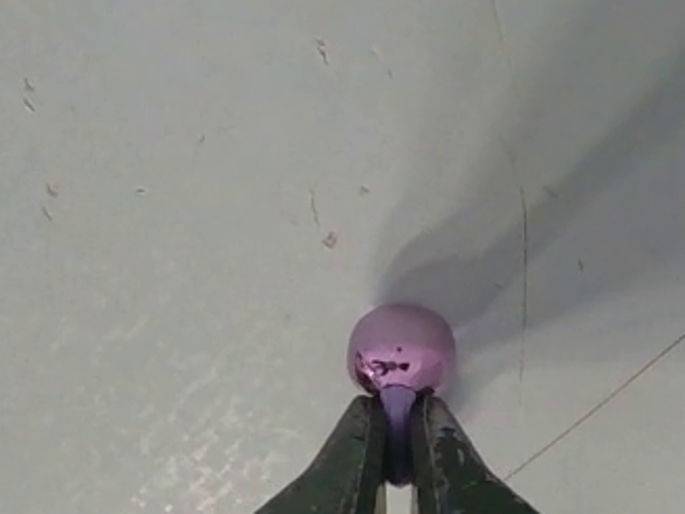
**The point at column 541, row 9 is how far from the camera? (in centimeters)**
12.9 cm

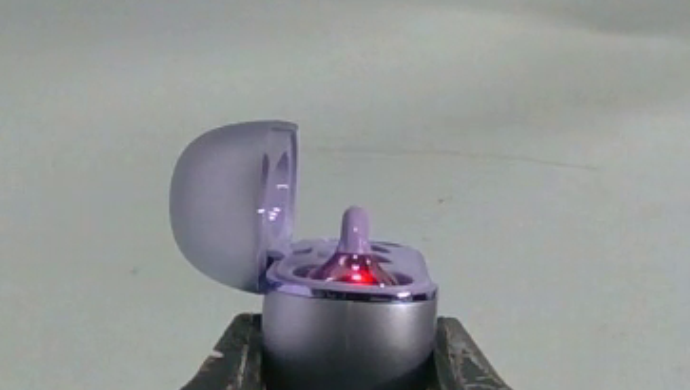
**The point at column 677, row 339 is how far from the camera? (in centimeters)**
41.2 cm

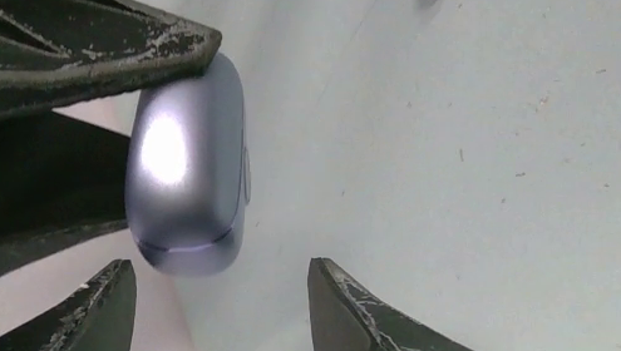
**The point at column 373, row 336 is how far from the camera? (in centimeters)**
9.3 cm

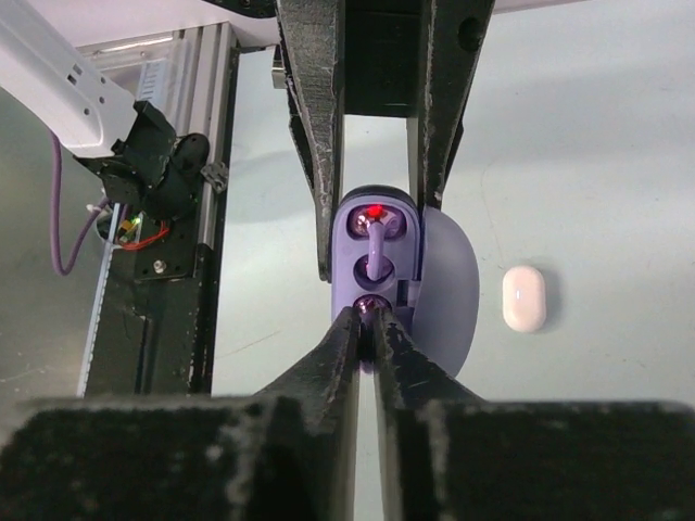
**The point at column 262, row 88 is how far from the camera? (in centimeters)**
64.4 cm

